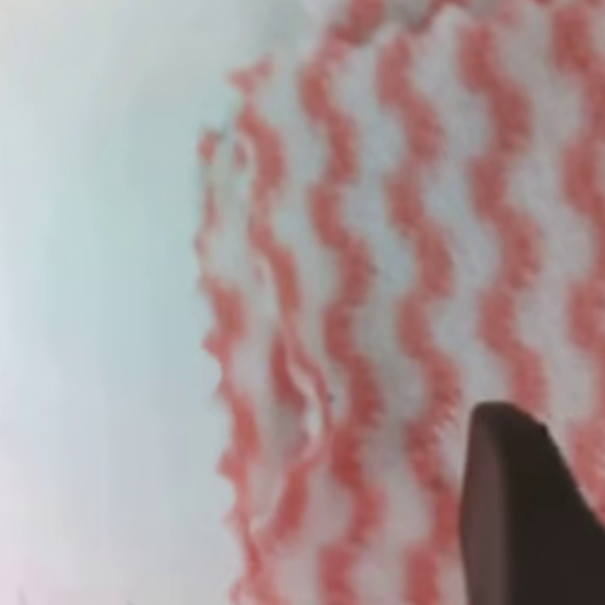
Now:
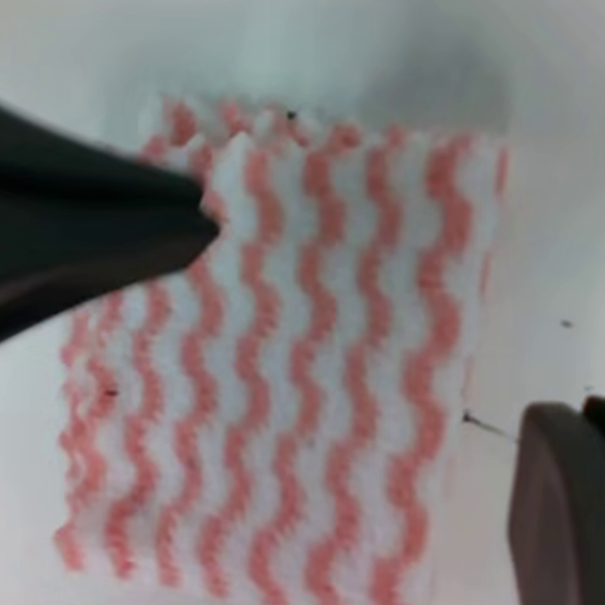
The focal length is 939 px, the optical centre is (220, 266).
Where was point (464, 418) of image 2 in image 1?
out of view
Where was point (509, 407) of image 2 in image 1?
out of view
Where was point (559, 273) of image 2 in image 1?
out of view
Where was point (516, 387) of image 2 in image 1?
out of view
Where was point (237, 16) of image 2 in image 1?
out of view
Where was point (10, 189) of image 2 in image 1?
moved
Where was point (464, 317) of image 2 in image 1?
out of view
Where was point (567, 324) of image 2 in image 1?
out of view
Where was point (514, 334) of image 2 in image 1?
out of view
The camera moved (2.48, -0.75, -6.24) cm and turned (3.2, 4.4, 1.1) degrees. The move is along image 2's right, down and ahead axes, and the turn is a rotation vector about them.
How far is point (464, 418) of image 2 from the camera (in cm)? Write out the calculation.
Same point in image 1: out of view, so can't triangulate
Depth ≈ 21.1 cm
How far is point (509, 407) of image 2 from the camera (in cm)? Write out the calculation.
Same point in image 1: out of view, so can't triangulate
Depth ≈ 20.8 cm
